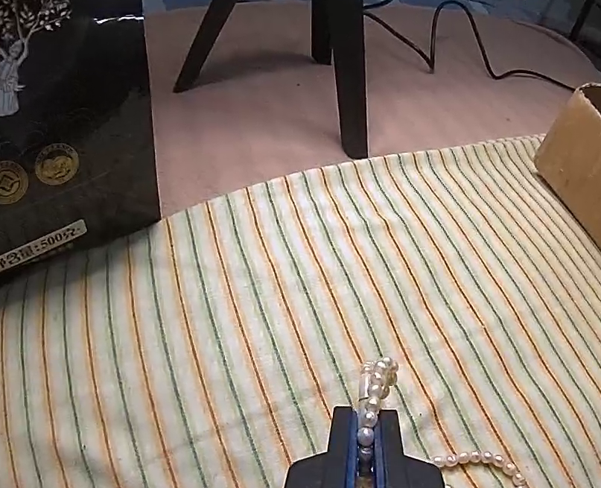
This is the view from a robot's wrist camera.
How far away does the spot at (339, 82) sit from the point where this was shot?
239 millimeters.
distance camera the tripod
218 millimeters.
Is there a striped cloth in this image?
Yes.
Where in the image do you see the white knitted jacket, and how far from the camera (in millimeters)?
I'd need a view that shows the white knitted jacket, and this one doesn't.
